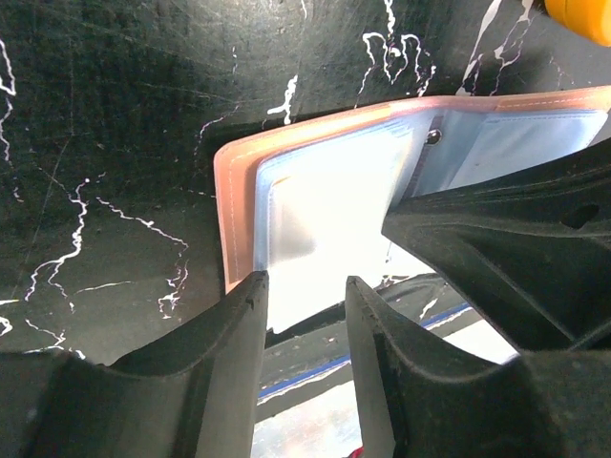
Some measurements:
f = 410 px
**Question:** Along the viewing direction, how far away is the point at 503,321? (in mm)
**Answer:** 146 millimeters, roughly.

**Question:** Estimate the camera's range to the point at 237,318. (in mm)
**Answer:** I'd estimate 99 millimeters.

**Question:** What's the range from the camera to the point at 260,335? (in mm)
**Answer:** I'd say 131 millimeters.

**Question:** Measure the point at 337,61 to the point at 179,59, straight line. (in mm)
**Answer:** Looks like 42 millimeters.

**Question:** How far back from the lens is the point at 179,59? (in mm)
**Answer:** Roughly 92 millimeters from the viewpoint.

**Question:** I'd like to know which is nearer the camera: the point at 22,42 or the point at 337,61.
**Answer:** It looks like the point at 22,42 is nearer.

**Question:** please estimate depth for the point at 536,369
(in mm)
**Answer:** 32 millimeters.

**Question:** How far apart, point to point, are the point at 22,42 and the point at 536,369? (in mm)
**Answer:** Roughly 96 millimeters.

